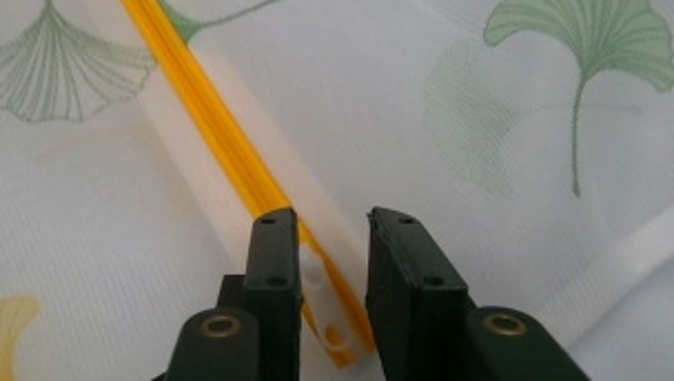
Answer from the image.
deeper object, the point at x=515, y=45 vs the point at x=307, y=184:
point at x=515, y=45
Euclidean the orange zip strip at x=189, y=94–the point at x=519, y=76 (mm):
110
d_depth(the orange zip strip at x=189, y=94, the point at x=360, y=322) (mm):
36
